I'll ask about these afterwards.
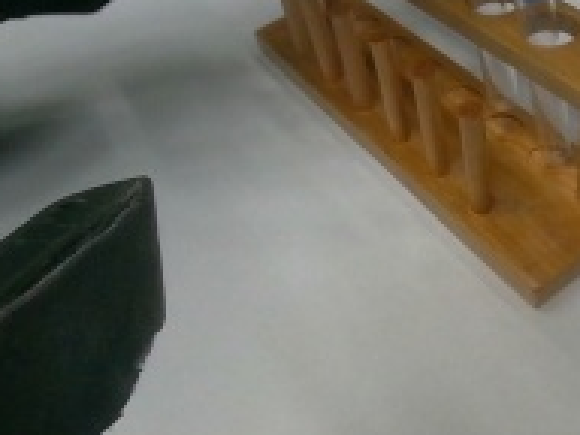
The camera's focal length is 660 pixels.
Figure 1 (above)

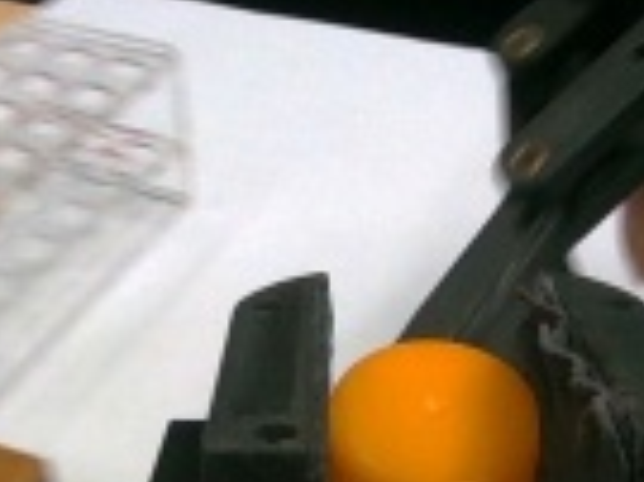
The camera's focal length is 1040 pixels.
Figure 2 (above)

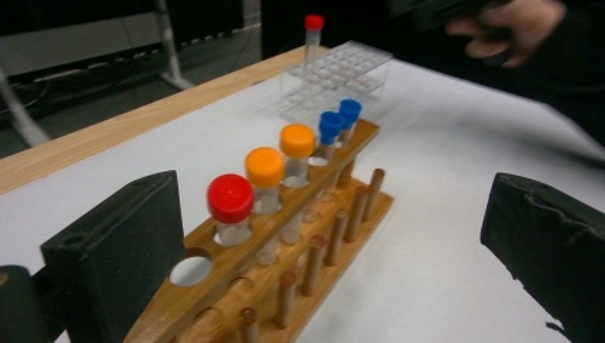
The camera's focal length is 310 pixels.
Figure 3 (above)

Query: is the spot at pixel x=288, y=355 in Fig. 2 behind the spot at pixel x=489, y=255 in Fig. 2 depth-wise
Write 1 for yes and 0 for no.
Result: 0
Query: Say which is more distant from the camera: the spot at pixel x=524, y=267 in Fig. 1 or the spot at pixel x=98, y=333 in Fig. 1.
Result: the spot at pixel x=524, y=267 in Fig. 1
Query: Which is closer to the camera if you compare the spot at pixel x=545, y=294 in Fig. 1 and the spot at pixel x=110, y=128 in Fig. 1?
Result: The spot at pixel x=545, y=294 in Fig. 1 is nearer the lens.
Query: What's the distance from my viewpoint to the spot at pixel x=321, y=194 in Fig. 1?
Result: Maybe 0.320 meters.
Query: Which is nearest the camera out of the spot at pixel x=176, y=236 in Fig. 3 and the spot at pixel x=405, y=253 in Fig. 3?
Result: It looks like the spot at pixel x=176, y=236 in Fig. 3 is nearer.
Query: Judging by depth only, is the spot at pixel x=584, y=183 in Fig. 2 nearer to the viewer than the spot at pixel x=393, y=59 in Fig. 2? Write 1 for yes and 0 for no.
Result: 1
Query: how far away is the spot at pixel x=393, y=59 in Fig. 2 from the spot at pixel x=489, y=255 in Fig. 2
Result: Somewhere around 0.423 meters.
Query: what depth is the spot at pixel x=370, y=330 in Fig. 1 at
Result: The camera is 0.265 meters from the spot at pixel x=370, y=330 in Fig. 1.
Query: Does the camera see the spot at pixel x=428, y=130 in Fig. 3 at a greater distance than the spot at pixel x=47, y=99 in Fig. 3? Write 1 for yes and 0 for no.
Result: 0
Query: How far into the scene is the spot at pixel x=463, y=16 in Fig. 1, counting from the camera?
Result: Depth: 0.243 meters.
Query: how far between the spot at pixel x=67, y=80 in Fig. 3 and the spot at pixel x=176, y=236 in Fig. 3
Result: Estimated: 2.208 meters.
